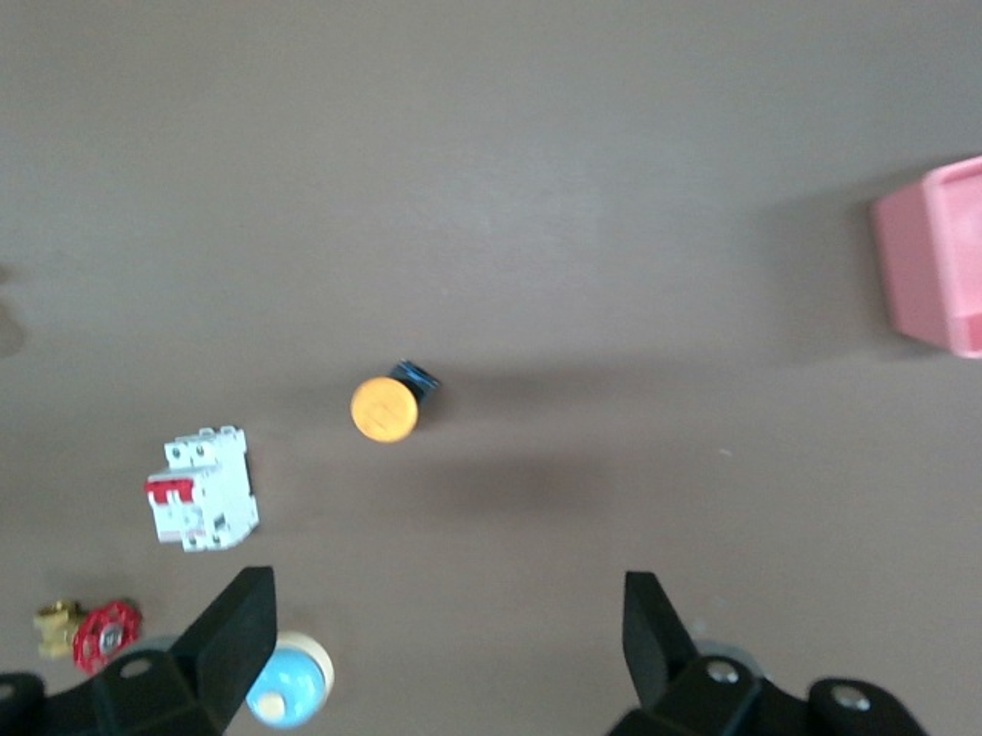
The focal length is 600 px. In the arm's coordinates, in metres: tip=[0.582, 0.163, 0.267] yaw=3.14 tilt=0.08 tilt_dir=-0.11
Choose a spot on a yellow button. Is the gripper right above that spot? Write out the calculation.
Yellow button: pixel (384, 405)
Where the gripper would land: (506, 413)
Offset right in the image ~ -0.069 m
Offset up in the image ~ 0.019 m
Image right, in the arm's axes = (cos(yaw), sin(yaw)) = (cos(3.14), sin(3.14)) = (-1.000, 0.002)
Image up, in the arm's axes = (-sin(yaw), cos(yaw)) = (-0.002, -1.000)
Move = offset right * image right + offset up * image up = -0.069 * (-1.000, 0.002) + 0.019 * (-0.002, -1.000) = (0.069, -0.019) m
Goal = tip + move = (0.582, 0.163) + (0.069, -0.019) = (0.651, 0.144) m
Distance to move = sqrt(0.069**2 + (-0.019)**2) = 0.072 m
Lined up (within 0.02 m)? 0.072 >= 0.02, so no
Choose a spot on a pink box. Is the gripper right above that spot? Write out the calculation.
Pink box: pixel (929, 223)
Where the gripper would land: (506, 413)
Offset right in the image ~ 0.244 m
Offset up in the image ~ 0.119 m
Image right, in the arm's axes = (cos(yaw), sin(yaw)) = (cos(3.14), sin(3.14)) = (-1.000, 0.002)
Image up, in the arm's axes = (-sin(yaw), cos(yaw)) = (-0.002, -1.000)
Move = offset right * image right + offset up * image up = 0.244 * (-1.000, 0.002) + 0.119 * (-0.002, -1.000) = (-0.244, -0.119) m
Goal = tip + move = (0.582, 0.163) + (-0.244, -0.119) = (0.338, 0.044) m
Distance to move = sqrt((-0.244)**2 + (-0.119)**2) = 0.271 m
Lined up (within 0.02 m)? 0.271 >= 0.02, so no
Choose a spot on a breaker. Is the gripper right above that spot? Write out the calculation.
Breaker: pixel (203, 502)
Where the gripper would land: (506, 413)
Offset right in the image ~ -0.197 m
Offset up in the image ~ -0.048 m
Image right, in the arm's axes = (cos(yaw), sin(yaw)) = (cos(3.14), sin(3.14)) = (-1.000, 0.002)
Image up, in the arm's axes = (-sin(yaw), cos(yaw)) = (-0.002, -1.000)
Move = offset right * image right + offset up * image up = -0.197 * (-1.000, 0.002) + (-0.048) * (-0.002, -1.000) = (0.197, 0.048) m
Goal = tip + move = (0.582, 0.163) + (0.197, 0.048) = (0.779, 0.211) m
Distance to move = sqrt(0.197**2 + 0.048**2) = 0.203 m
Lined up (within 0.02 m)? 0.203 >= 0.02, so no
